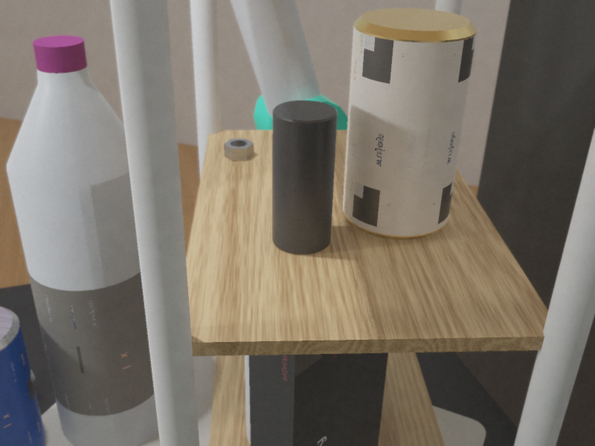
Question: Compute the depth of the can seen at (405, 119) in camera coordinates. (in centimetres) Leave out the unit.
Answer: 34.9

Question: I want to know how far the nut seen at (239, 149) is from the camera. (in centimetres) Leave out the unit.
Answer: 48.1

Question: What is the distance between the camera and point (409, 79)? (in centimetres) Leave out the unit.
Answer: 33.9

